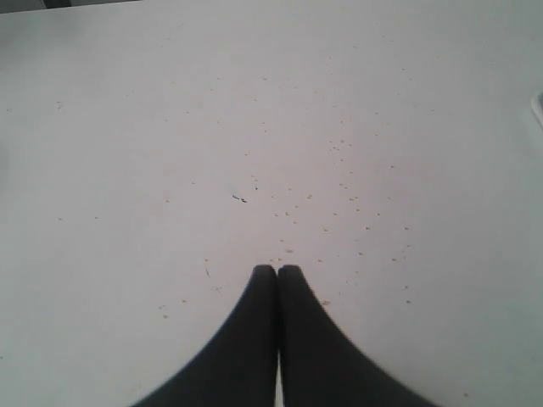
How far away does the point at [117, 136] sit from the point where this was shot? I'd say 402 mm.
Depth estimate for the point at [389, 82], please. 434 mm, roughly.
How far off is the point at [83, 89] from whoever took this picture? 473 mm from the camera.
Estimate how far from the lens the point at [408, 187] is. Around 322 mm.
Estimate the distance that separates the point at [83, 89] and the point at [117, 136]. Best guess: 113 mm.
